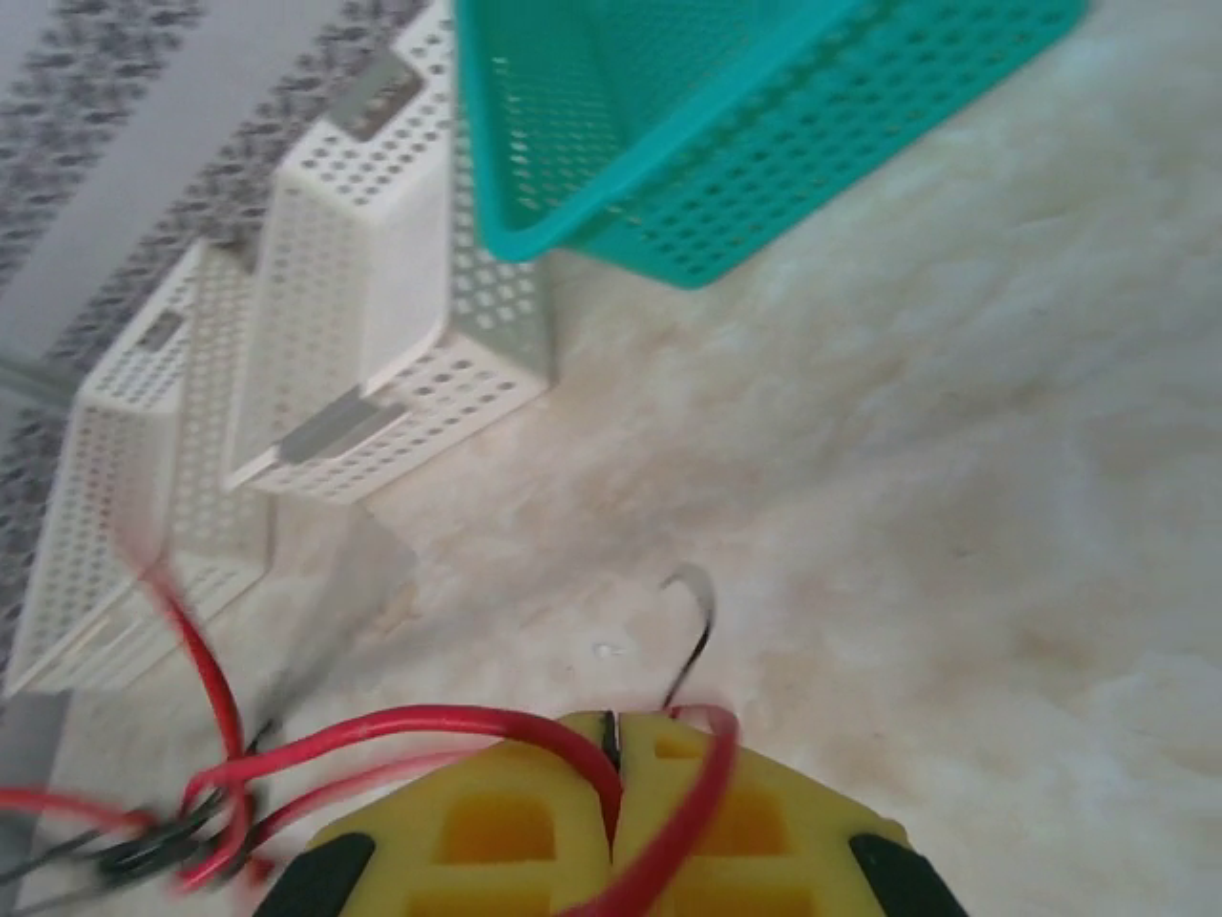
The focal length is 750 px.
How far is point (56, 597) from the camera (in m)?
0.647
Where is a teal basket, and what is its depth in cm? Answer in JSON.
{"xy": [655, 138], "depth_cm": 25.1}
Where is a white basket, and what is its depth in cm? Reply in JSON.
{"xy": [142, 453], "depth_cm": 78.0}
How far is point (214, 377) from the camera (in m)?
0.590
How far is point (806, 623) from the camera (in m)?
0.273
